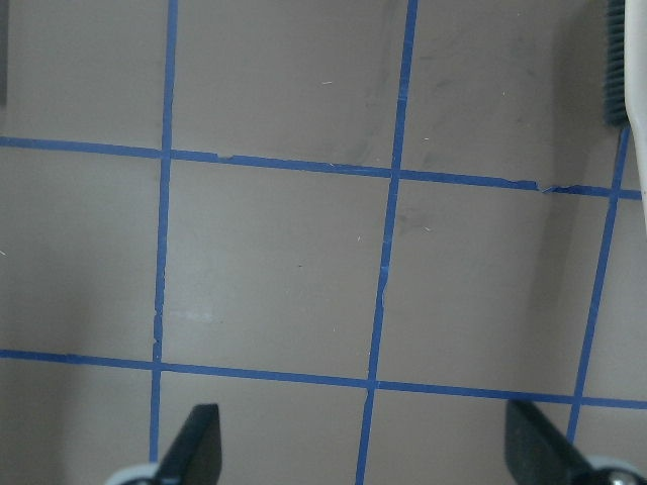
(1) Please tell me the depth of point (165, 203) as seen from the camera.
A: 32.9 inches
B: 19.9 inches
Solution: B
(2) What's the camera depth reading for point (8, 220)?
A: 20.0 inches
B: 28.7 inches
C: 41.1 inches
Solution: A
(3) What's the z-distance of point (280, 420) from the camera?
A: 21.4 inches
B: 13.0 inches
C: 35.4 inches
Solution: A
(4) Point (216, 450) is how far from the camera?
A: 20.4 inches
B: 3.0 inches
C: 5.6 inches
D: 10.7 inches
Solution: C
